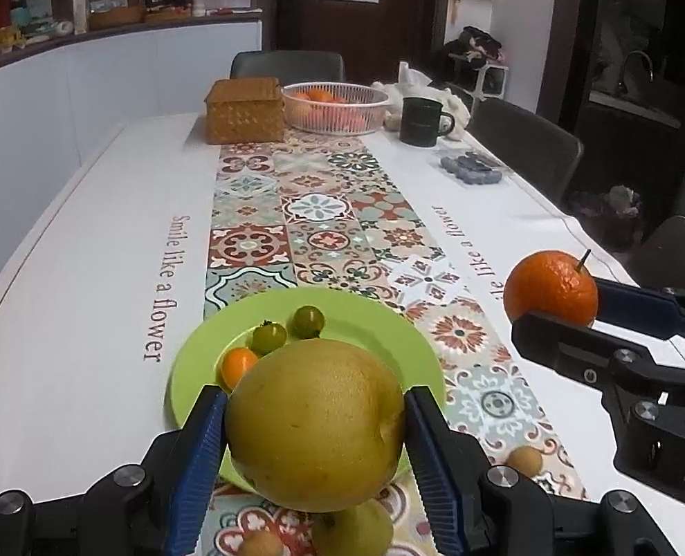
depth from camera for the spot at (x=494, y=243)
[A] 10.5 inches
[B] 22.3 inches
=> B
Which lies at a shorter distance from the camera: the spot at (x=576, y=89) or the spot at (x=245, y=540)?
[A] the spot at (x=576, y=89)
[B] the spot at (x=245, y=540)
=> B
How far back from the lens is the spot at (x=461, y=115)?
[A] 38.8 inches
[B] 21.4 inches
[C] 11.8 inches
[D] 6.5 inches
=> A
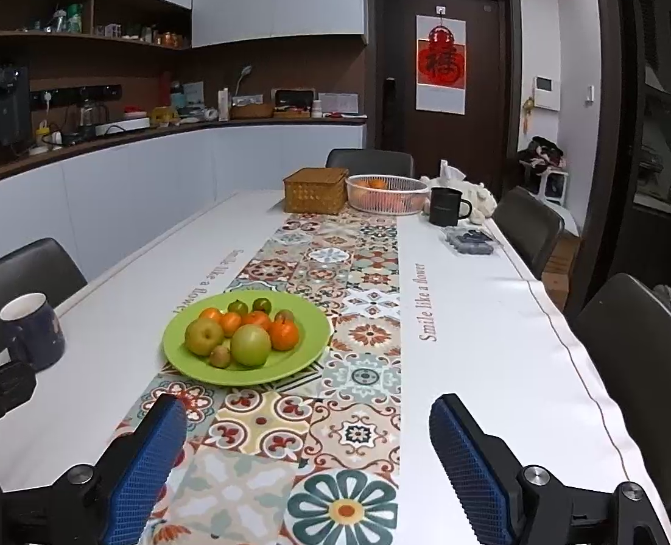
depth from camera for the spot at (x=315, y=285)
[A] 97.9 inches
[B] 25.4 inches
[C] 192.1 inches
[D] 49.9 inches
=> B
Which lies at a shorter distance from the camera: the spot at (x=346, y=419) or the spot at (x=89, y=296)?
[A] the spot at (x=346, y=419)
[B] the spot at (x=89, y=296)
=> A
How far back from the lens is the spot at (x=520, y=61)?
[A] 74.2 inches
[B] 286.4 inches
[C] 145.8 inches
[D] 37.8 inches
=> A
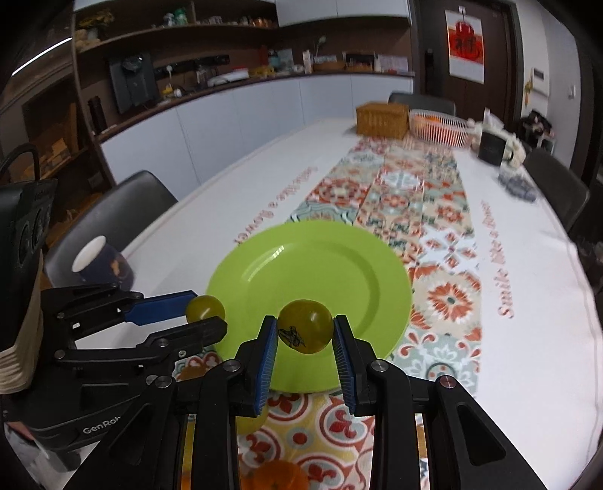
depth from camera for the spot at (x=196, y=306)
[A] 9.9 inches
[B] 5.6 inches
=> B
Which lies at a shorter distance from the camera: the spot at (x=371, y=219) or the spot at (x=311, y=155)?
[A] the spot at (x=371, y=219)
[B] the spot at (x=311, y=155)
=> A
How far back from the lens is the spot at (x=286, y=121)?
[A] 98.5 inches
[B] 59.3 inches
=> B
